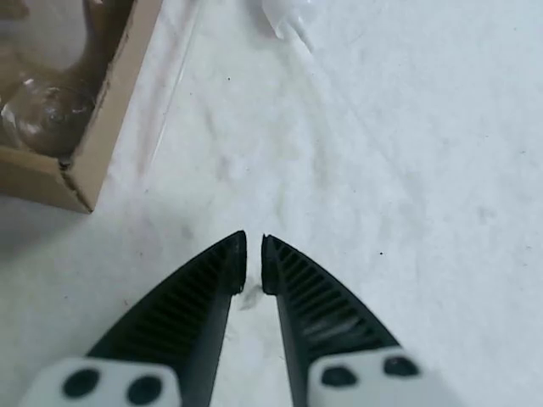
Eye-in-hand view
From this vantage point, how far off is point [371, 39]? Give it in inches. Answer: Judging by eye, point [371, 39] is 10.1 in from the camera.
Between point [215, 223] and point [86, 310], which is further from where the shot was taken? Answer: Of point [86, 310] and point [215, 223], the camera is farther from point [215, 223].
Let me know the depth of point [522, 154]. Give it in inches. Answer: From the viewpoint of this photo, point [522, 154] is 10.6 in away.
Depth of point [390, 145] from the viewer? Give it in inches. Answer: The distance between the lens and point [390, 145] is 9.4 in.
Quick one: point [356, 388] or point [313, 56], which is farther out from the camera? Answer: When point [313, 56] and point [356, 388] are compared by camera distance, the farther is point [313, 56].
